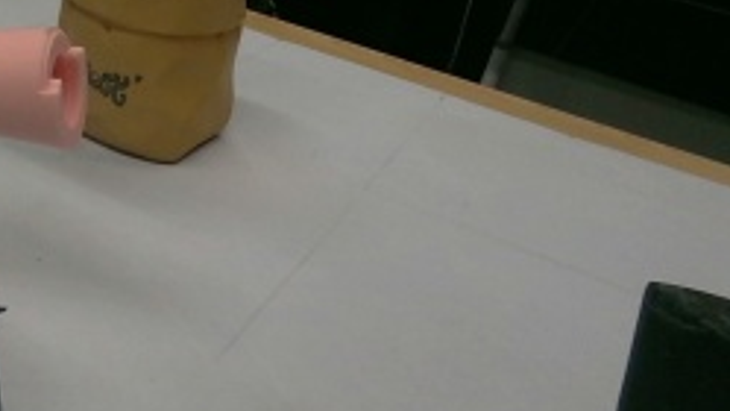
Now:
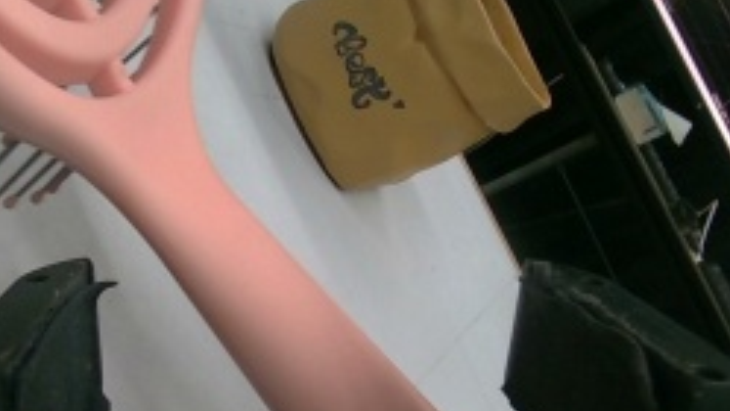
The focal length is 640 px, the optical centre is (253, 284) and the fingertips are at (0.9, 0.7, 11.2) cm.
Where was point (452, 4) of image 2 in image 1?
out of view
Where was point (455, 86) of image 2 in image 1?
[152, 34]
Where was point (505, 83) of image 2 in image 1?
[176, 2]
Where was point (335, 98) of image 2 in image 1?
[107, 111]
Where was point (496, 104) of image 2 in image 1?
[192, 18]
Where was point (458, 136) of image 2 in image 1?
[201, 59]
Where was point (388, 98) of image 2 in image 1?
[129, 82]
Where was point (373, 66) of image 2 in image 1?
[104, 71]
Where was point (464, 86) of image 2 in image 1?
[156, 29]
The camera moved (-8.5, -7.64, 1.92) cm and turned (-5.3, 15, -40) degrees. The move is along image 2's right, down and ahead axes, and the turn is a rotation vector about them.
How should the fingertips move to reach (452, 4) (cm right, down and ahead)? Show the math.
Match in image 1: out of view, so can't triangulate
Estimated depth ≈ 20.5 cm
Right of the camera = (x − centre x) × depth ÷ focal length = (452 − 253) × 20.5 ÷ 640 = 6.4 cm
Down from the camera = (y − centre y) × depth ÷ focal length = (4 − 284) × 20.5 ÷ 640 = -9.0 cm
Offset = (right, down, depth) − fingertips = (6.4, -9.0, 20.5) − (0.9, 0.7, 11.2) = (5.5, -9.7, 9.3) cm
Between the fingers? no
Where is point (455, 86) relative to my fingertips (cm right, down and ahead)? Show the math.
Match in image 1: (152, 34)
Lens distortion: small
Corrected for the turn = (152, 34) rotated by (5.3, -15, 40) degrees = (204, -110)
Disparity in x = 204 − 455 = -251 px
Pixels from centre = 204 − 253 = -49 px
Depth = (focal length × move right − pixels from centre × move ahead) ÷ disparity = (640 × (-8.5) − (-49) × 1.92) ÷ (-251) = (-5440 − (-94.08)) ÷ (-251) = -5345.92 ÷ (-251) = 21.3 cm
Right of the camera = (x − centre x) × depth ÷ focal length = (455 − 253) × 21.3 ÷ 640 = 6.7 cm
Down from the camera = (y − centre y) × depth ÷ focal length = (86 − 284) × 21.3 ÷ 640 = -6.6 cm
Offset = (right, down, depth) − fingertips = (6.7, -6.6, 21.3) − (0.9, 0.7, 11.2) = (5.8, -7.3, 10.1) cm
Between the fingers? no
